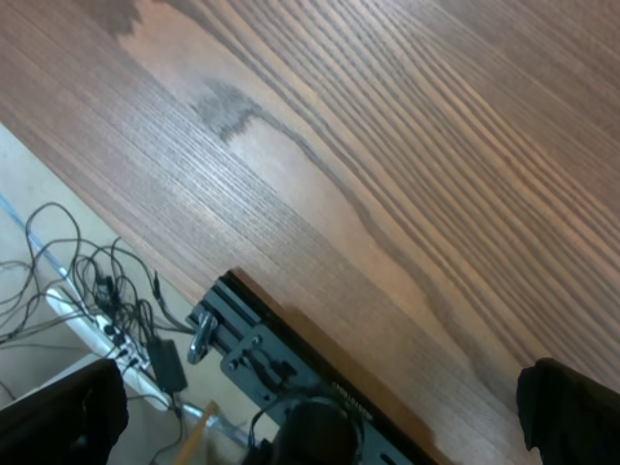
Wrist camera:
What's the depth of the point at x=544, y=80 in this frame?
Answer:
25.1 cm
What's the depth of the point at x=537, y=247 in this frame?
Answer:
27.6 cm
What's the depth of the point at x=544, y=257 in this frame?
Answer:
27.7 cm
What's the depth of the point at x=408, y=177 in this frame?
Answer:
29.4 cm
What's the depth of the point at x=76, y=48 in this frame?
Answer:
36.0 cm
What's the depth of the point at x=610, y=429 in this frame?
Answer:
6.6 cm
